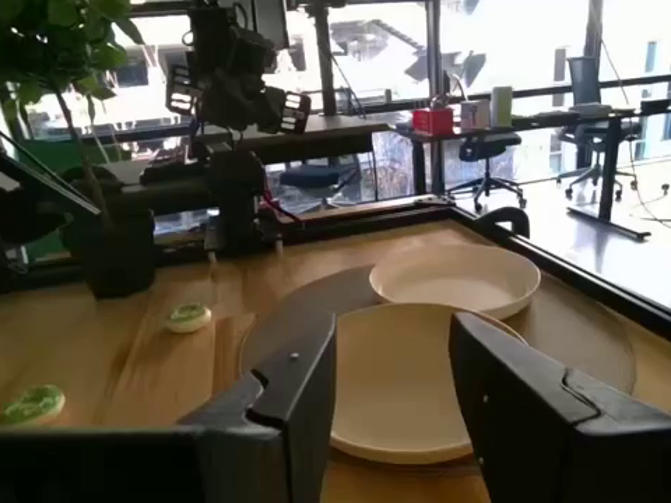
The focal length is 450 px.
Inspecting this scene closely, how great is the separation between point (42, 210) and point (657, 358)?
79.5 centimetres

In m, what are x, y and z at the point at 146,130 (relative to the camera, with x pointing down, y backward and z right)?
(-0.867, -3.305, -1.354)

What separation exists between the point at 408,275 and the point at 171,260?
15.25 inches

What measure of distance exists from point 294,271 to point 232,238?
0.146m

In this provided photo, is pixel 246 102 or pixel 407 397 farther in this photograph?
pixel 246 102

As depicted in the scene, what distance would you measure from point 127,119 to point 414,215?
3072 mm

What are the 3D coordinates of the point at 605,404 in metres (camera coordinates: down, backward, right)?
(0.021, -0.061, 0.038)

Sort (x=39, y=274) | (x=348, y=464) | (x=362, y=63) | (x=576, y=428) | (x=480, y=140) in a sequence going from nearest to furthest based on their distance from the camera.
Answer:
(x=576, y=428) → (x=348, y=464) → (x=39, y=274) → (x=480, y=140) → (x=362, y=63)

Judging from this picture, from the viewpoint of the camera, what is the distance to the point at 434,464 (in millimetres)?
297

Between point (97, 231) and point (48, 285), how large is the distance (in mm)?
171

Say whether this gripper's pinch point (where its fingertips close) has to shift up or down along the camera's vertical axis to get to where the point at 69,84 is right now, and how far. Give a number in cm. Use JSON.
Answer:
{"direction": "up", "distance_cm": 20.7}

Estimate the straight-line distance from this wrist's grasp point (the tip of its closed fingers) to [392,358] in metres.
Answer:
0.310

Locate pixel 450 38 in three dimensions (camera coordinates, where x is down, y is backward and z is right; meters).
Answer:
(-1.718, -3.602, 0.931)

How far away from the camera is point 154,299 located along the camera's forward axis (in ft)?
2.000

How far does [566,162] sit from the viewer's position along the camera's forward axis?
3.925 m

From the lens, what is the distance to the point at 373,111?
11.820 ft

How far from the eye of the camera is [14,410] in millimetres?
375

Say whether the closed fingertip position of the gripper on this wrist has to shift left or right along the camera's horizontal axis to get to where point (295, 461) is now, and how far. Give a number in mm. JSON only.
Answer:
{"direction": "left", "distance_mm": 21}

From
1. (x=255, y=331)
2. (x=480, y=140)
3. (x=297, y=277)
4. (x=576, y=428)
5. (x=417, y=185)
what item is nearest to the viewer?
(x=576, y=428)

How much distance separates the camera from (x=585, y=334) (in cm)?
41.8

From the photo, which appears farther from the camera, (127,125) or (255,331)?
(127,125)

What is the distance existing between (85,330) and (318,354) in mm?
551

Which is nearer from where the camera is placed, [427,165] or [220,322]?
[220,322]

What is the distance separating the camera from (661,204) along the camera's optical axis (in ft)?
10.716

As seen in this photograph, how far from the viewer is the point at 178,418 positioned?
375mm

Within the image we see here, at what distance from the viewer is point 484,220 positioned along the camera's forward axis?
0.700m

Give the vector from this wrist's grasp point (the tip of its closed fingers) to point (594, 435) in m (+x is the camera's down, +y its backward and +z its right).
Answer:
(0.003, 0.055, 0.016)
